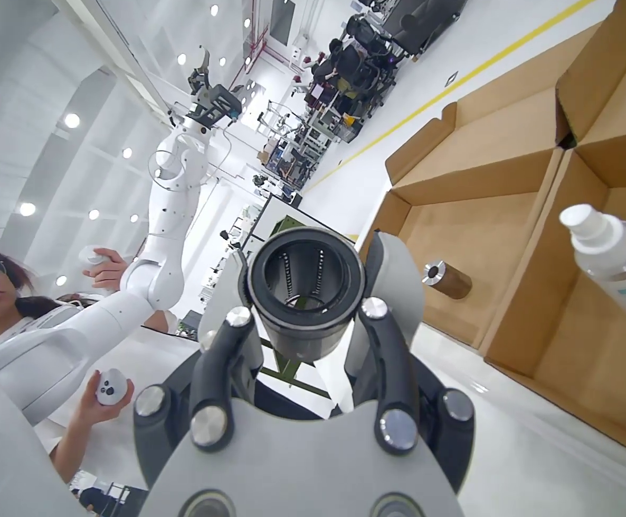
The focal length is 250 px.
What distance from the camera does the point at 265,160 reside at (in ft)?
19.544

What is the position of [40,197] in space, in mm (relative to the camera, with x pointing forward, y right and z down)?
(3254, -3822, -849)

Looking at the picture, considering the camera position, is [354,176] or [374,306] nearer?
[374,306]

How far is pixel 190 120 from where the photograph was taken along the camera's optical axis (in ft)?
1.791

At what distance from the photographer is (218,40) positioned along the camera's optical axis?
15.646ft

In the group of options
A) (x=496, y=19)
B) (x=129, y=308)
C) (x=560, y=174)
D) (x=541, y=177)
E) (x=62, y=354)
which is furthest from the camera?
(x=496, y=19)

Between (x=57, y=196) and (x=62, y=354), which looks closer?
(x=62, y=354)

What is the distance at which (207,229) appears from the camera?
5587 millimetres

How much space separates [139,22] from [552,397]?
5.105 metres

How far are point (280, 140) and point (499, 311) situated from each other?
6339 mm

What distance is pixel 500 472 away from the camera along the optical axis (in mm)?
214

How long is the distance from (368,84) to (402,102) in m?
1.225

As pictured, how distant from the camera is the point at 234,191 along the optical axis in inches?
225.86

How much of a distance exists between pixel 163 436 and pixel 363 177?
337.7cm

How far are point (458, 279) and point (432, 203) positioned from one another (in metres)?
0.204

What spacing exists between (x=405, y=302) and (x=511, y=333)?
7.41 inches

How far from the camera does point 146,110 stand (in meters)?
4.242

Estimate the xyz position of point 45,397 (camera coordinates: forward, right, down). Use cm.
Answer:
(33.0, -38.4, 20.0)

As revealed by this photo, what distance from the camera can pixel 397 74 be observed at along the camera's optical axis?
3.913m

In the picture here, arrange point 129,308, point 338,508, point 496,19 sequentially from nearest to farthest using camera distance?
1. point 338,508
2. point 129,308
3. point 496,19

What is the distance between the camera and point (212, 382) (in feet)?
0.219

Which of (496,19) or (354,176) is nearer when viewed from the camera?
(496,19)

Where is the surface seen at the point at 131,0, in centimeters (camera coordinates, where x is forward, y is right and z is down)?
(279.5, -229.1, -325.0)
